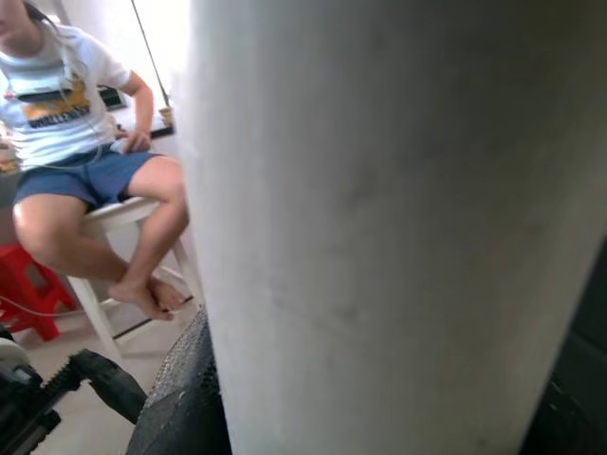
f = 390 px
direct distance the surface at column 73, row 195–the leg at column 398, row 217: 117.1 centimeters
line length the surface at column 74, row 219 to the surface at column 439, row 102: 113.9 centimeters
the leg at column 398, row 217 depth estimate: 4.7 centimeters
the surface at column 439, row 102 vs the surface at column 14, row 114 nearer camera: the surface at column 439, row 102
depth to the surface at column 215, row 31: 4.5 centimeters
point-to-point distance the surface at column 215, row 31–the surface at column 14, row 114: 134.5 centimeters
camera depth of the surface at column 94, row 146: 116.2 centimeters
